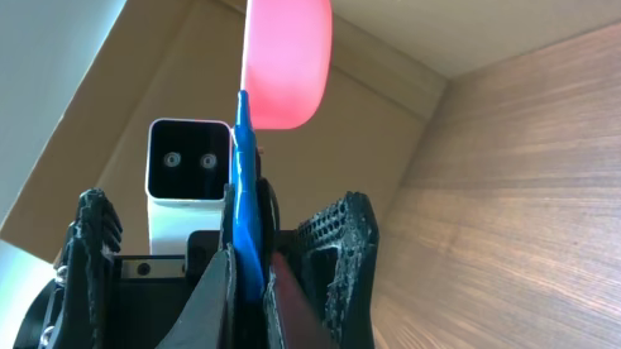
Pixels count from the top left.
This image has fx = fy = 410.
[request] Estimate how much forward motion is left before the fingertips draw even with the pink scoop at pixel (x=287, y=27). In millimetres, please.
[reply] 73
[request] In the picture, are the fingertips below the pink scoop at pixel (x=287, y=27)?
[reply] yes
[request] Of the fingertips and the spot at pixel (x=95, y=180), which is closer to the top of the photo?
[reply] the spot at pixel (x=95, y=180)
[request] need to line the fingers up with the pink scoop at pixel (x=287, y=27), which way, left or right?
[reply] right
